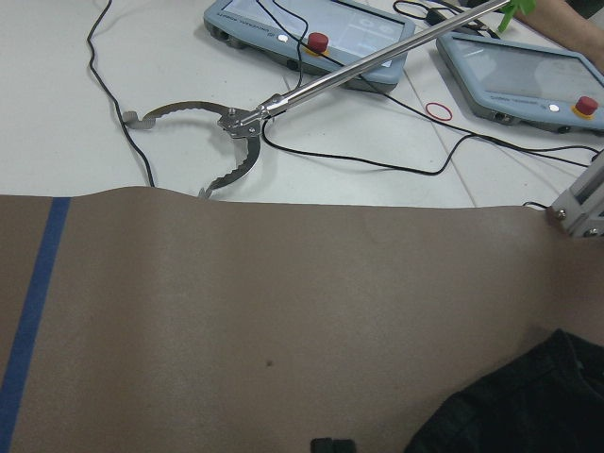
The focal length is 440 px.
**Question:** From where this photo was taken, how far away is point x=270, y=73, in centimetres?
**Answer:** 61.6 centimetres

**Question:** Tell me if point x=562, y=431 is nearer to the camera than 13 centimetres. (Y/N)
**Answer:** N

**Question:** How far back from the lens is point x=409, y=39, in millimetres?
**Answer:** 639 millimetres

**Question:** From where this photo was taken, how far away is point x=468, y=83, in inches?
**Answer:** 26.0 inches

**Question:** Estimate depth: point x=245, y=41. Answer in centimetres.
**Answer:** 61.6 centimetres

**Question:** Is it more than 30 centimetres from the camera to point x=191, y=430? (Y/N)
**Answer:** N

